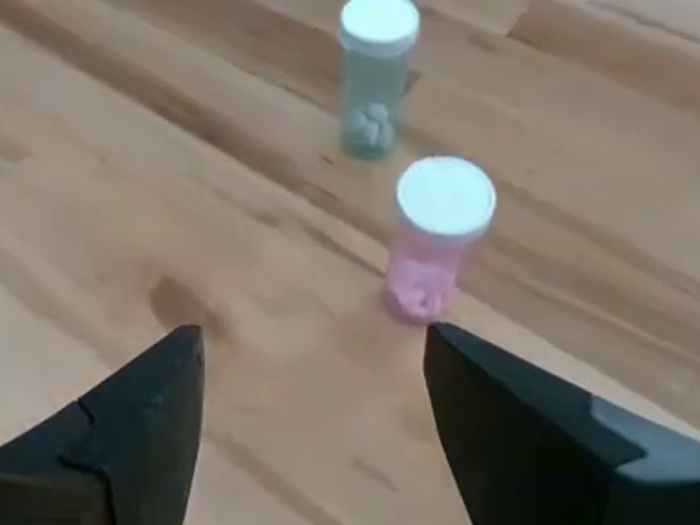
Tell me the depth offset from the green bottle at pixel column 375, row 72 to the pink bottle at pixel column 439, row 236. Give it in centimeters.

Looks like -4.7 centimetres.

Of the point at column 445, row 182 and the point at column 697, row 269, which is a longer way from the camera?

The point at column 697, row 269, by depth.

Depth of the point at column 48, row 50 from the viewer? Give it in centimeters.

About 27.5 centimetres.

